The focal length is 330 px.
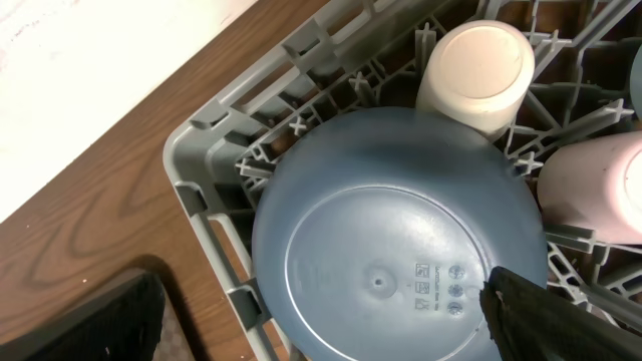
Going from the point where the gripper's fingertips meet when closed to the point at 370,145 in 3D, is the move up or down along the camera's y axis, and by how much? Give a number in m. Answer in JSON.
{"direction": "up", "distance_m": 0.054}

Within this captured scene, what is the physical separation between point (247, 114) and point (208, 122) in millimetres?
34

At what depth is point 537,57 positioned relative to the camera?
25.1 cm

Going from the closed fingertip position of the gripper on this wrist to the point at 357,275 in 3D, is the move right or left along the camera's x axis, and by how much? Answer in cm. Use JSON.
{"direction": "right", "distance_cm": 2.3}

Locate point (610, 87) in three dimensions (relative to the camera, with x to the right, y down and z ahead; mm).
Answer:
(219, -69, 242)

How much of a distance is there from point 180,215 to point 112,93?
0.527 ft

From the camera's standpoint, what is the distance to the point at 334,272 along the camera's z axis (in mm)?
193

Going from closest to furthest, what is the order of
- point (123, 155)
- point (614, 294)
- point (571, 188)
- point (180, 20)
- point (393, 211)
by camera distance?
point (393, 211) < point (571, 188) < point (614, 294) < point (180, 20) < point (123, 155)

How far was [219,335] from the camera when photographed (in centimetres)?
35.1

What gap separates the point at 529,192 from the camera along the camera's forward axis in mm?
186

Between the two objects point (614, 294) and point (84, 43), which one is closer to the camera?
point (614, 294)

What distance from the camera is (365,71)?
0.300 meters

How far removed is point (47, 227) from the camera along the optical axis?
1.464 ft

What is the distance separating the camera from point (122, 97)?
15.22 inches

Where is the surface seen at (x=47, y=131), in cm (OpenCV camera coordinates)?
(-31.2, -5.4, 37.1)

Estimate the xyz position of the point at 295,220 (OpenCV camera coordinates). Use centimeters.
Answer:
(-1.4, 2.4, 19.5)

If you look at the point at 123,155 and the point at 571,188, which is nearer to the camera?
the point at 571,188

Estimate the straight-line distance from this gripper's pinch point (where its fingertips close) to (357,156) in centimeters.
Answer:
10.2

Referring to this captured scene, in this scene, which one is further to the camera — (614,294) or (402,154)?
(614,294)

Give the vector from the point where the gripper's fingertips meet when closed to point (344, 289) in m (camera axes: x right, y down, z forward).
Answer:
(0.016, 0.030, 0.097)

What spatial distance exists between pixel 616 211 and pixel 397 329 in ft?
0.423

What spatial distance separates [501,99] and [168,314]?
38.5 cm

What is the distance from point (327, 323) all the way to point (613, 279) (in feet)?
0.665

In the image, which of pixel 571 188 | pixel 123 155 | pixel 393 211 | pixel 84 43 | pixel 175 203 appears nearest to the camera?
pixel 393 211

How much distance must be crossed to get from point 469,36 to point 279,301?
200mm

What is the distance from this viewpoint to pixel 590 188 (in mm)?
179

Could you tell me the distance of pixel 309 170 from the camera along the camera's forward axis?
0.638 ft
